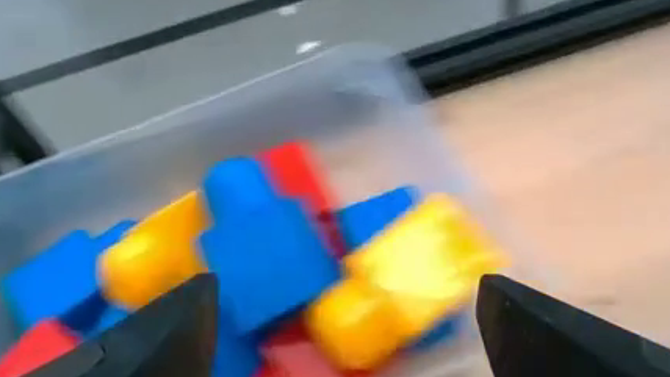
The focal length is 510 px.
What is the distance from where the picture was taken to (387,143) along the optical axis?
0.241m

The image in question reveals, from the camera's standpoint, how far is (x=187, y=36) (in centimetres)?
155.3

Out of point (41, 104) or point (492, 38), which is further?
point (41, 104)

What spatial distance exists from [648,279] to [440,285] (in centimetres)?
11.8

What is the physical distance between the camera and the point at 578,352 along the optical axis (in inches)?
2.92

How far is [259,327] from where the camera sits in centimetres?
16.0

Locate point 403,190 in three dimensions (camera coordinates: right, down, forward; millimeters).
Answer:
(25, 1, 193)

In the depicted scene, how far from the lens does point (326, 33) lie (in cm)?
152.2

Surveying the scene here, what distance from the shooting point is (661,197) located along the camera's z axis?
235 mm

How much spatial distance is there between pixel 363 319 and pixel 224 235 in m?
0.054

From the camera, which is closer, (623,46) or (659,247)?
(659,247)

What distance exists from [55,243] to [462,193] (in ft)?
0.599

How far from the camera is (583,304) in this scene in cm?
21.1

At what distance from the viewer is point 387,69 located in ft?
0.649

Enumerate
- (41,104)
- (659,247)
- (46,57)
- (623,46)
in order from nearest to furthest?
(659,247)
(623,46)
(41,104)
(46,57)

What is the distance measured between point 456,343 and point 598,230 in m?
0.083

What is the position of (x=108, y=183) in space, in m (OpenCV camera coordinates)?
(-0.092, -0.002, 0.199)

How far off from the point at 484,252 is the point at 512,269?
7.2cm

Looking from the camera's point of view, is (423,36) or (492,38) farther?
(423,36)

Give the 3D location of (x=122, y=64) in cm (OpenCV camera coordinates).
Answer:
(-64.5, -37.5, 151.4)

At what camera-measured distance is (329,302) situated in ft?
0.512

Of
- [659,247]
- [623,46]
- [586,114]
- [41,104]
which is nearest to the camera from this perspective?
[659,247]

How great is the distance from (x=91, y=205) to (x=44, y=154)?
11.8 cm
